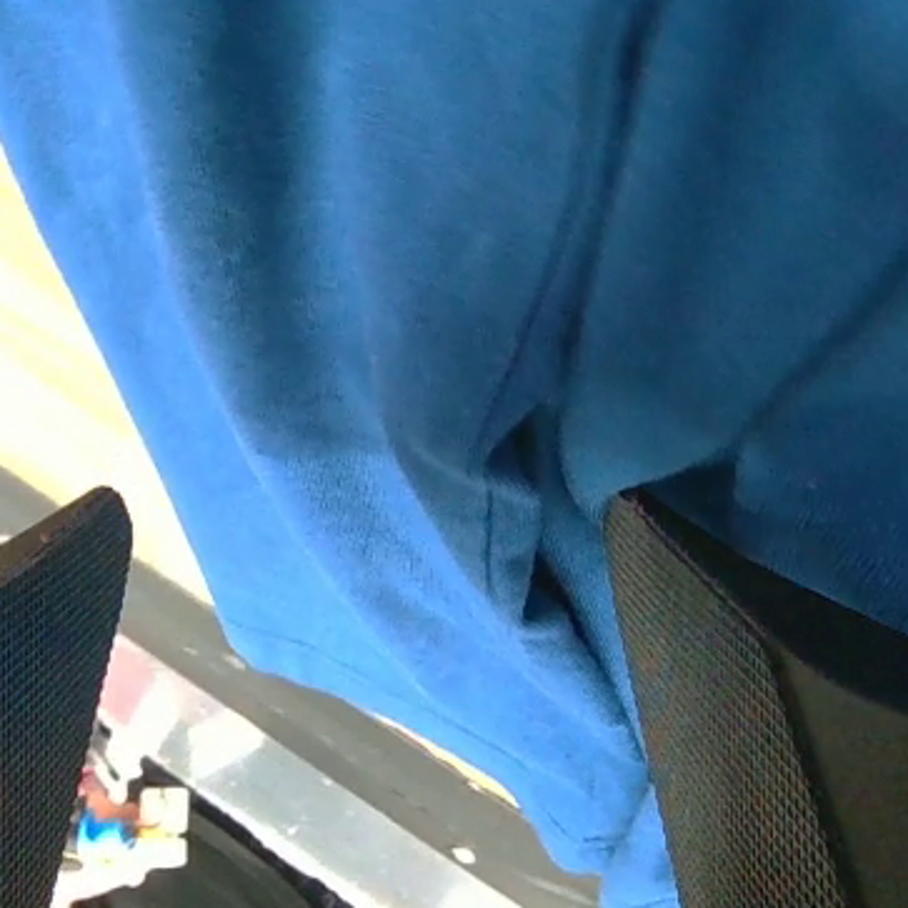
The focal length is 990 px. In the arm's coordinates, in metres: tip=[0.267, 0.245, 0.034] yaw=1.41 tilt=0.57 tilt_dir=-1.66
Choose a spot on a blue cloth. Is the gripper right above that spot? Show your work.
Blue cloth: at (509, 143)
Where the gripper would land: (363, 500)
Offset right in the image ~ 0.012 m
Offset up in the image ~ 0.064 m
Image right, in the arm's axes = (cos(yaw), sin(yaw)) = (cos(1.41), sin(1.41)) = (0.160, 0.987)
Image up, in the arm's axes = (-sin(yaw), cos(yaw)) = (-0.987, 0.160)
Move = offset right * image right + offset up * image up = 0.012 * (0.160, 0.987) + 0.064 * (-0.987, 0.160) = (-0.061, 0.022) m
Target = tip + move = (0.267, 0.245) + (-0.061, 0.022) = (0.206, 0.267) m
Distance to move = sqrt((-0.061)**2 + 0.022**2) = 0.065 m
Lined up (within 0.02 m)? 0.065 >= 0.02, so no
